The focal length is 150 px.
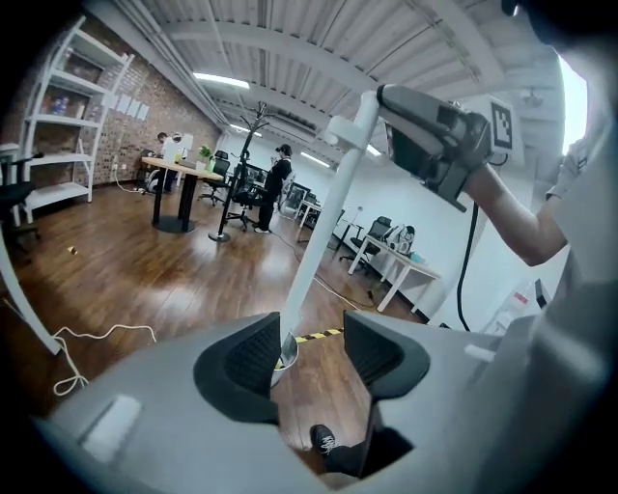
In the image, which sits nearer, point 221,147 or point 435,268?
point 435,268

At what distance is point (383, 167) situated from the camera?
11.827ft

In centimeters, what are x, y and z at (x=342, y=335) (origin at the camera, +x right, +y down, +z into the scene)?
(27.7, 80.5, 110.4)

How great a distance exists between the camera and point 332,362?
2.681 ft

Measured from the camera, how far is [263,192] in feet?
7.58

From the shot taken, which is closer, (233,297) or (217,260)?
(233,297)

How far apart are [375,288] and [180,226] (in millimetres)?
3111

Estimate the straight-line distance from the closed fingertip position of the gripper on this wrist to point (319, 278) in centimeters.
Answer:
185.4

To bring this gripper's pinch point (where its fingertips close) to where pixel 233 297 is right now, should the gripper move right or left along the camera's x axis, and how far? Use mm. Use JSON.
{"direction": "left", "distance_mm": 606}

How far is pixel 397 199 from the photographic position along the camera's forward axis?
3012 millimetres

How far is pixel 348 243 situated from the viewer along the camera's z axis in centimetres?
436.6

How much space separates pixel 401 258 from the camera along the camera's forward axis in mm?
1633

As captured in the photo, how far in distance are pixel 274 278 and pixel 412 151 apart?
5.031ft

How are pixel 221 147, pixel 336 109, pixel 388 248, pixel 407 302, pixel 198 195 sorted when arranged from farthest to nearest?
pixel 221 147 → pixel 198 195 → pixel 336 109 → pixel 407 302 → pixel 388 248

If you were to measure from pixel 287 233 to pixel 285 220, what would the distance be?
1244mm

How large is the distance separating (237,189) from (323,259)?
190.2 cm

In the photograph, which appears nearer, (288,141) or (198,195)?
(198,195)

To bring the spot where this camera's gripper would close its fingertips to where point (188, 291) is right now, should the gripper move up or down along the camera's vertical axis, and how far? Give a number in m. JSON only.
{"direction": "down", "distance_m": 0.314}

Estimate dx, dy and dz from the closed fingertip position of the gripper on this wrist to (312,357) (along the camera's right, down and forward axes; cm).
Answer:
(0.9, 71.3, 70.0)

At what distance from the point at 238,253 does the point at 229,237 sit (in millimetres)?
378

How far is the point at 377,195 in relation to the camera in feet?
12.01

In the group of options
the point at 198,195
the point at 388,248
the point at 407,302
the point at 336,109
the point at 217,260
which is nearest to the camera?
the point at 217,260

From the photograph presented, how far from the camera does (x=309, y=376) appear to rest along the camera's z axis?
2.206 feet

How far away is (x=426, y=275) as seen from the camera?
2.04m

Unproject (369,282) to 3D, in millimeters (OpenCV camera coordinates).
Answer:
(1094, 754, 2518)

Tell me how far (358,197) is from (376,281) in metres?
2.81

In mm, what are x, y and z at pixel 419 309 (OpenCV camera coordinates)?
(1812, 1126, 1946)
